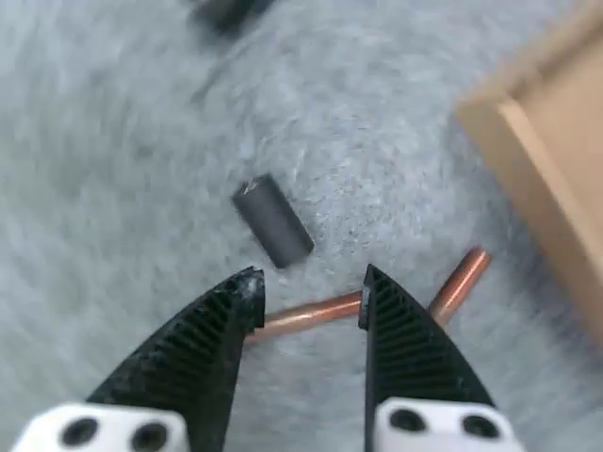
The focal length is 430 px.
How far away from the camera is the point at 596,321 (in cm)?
17.9

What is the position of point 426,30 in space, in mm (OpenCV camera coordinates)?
(48, -70, 161)

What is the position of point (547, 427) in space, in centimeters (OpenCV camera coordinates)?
(12.2, 10.1, 20.8)

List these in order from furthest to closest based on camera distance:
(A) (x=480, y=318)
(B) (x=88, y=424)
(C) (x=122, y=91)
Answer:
(A) (x=480, y=318), (C) (x=122, y=91), (B) (x=88, y=424)

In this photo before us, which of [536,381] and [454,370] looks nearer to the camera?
[454,370]

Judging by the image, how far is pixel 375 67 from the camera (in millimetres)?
163

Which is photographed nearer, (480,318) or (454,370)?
(454,370)

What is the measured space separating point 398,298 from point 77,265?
130mm

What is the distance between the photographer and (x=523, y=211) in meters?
0.174

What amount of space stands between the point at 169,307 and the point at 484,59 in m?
0.160

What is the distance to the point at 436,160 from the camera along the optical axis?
0.172 metres

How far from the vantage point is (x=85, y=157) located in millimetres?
165

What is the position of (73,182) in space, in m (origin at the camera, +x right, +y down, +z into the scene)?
(-0.087, -0.014, 0.167)

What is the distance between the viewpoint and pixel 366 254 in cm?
18.0

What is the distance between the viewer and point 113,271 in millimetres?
176

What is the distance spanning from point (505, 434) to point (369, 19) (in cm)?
14.0

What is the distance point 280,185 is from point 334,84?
44 mm

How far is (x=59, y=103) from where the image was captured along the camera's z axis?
6.32 inches

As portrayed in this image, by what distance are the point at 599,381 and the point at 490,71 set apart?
157mm

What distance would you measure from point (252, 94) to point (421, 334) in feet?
0.353

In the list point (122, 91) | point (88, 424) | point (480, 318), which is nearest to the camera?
point (88, 424)

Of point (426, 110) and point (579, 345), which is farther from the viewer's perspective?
point (579, 345)

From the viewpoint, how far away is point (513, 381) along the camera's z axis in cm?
19.9
